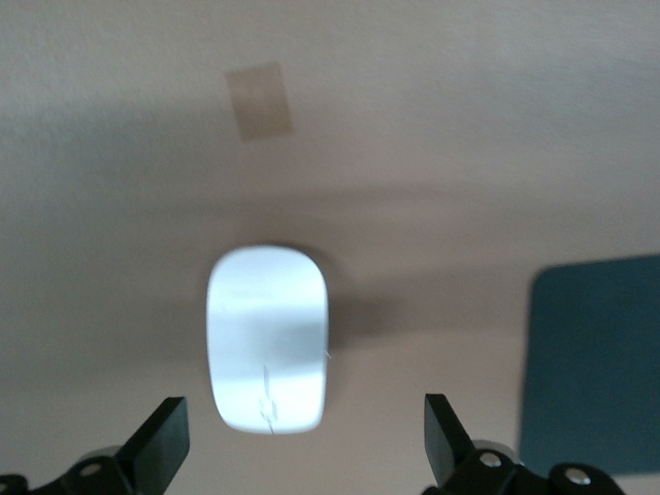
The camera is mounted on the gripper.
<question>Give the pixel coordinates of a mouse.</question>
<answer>(268, 352)</answer>
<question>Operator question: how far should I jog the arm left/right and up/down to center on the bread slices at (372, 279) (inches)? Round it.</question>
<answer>I'd need a view that shows the bread slices, and this one doesn't.</answer>
